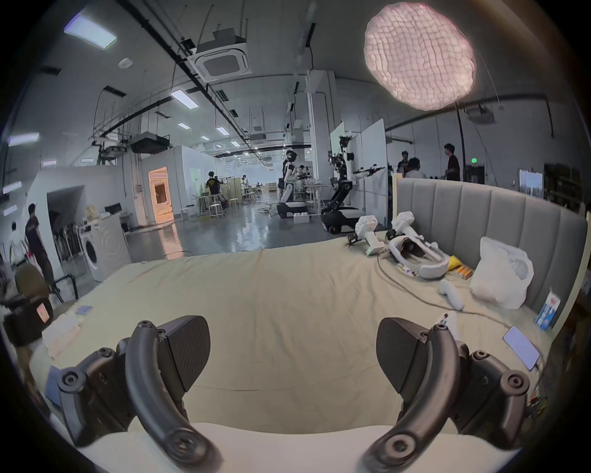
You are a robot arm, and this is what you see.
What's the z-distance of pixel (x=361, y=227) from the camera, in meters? Estimated at 0.821 meters.
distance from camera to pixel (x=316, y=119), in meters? That's 4.933 meters.
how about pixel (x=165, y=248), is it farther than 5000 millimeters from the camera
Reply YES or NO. NO
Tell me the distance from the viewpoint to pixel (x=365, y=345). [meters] The depth is 0.331 meters.
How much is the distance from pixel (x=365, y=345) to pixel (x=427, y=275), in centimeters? Around 37.2 centimeters, point to point.
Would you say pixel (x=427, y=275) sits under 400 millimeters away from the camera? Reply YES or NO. NO
